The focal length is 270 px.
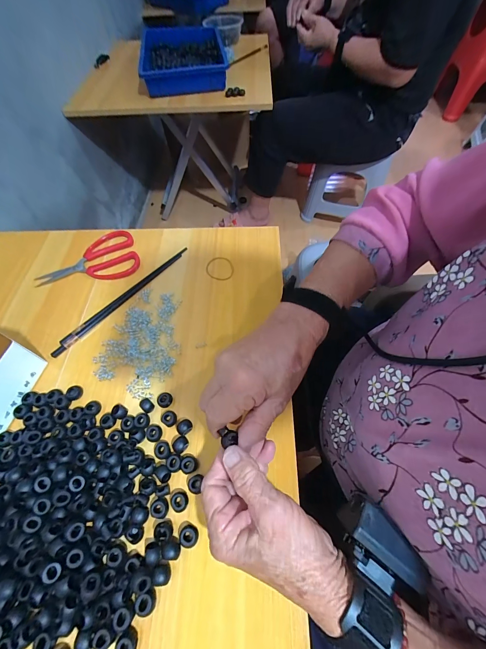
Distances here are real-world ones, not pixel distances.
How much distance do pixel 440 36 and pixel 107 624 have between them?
124.0 centimetres

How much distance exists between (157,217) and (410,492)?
4.646 feet

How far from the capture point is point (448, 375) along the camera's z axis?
8.10 inches

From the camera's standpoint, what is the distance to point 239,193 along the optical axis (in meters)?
1.493

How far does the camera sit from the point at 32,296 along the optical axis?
0.426m

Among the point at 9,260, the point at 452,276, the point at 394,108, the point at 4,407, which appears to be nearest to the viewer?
the point at 452,276

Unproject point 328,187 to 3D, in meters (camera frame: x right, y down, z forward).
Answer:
(0.460, -0.733, 1.450)

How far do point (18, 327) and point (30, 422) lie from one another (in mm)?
158

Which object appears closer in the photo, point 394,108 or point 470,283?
point 470,283

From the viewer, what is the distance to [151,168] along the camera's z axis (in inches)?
63.11

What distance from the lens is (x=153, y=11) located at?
1.368m

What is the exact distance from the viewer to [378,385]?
271mm

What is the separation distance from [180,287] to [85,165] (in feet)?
2.578

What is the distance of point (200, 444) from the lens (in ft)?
1.007

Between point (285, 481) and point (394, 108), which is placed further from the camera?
point (394, 108)

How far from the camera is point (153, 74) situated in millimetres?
760

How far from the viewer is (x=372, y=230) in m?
0.283

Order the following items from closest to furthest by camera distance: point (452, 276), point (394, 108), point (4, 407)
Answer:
point (452, 276), point (4, 407), point (394, 108)

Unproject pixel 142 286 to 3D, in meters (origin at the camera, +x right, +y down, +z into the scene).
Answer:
(-0.158, -0.060, 0.426)

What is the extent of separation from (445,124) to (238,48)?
1.510 meters

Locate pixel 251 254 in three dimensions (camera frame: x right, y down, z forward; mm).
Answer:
(14, -118, 456)

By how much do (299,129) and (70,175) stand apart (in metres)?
0.748

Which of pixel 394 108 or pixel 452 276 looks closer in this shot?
pixel 452 276
